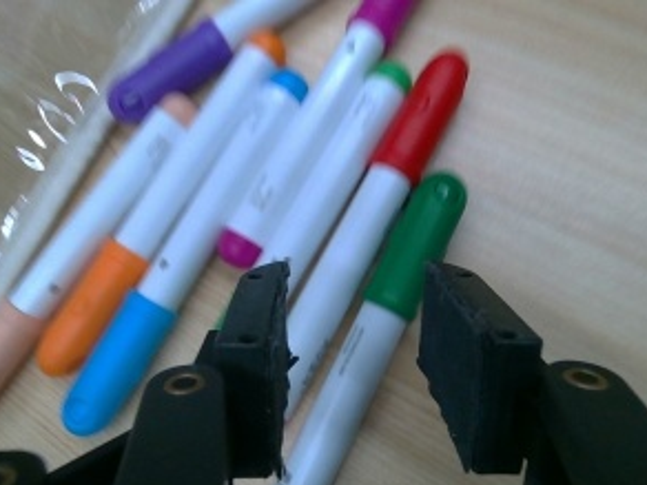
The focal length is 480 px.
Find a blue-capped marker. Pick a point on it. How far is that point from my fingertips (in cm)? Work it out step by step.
Where the fingertips would meet: at (351, 302), depth ≈ 11.2 cm
Blue-capped marker: at (114, 370), depth ≈ 14.7 cm
Ahead = object depth − fingertip depth = 14.7 − 11.2 = 3.5 cm
Right of the fingertips ≈ -7.0 cm
Down from the fingertips ≈ 2.4 cm
Straight-line distance = √(ahead² + right² + down²) = √(3.5² + (-7.0)² + 2.4²) = 8.2 cm
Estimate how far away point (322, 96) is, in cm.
15.5
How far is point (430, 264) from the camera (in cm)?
10.3
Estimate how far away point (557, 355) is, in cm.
14.5
